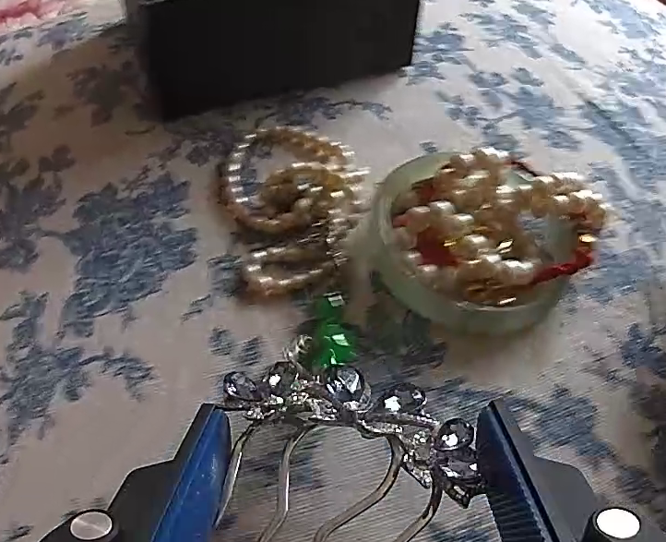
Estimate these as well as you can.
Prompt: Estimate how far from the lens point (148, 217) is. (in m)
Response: 0.197m

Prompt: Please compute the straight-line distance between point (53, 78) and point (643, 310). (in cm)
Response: 29.5cm

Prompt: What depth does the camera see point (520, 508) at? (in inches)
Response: 3.4in

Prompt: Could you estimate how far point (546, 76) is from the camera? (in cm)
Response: 27.8cm

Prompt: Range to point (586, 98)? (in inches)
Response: 10.5in

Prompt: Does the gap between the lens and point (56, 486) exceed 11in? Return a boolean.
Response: false

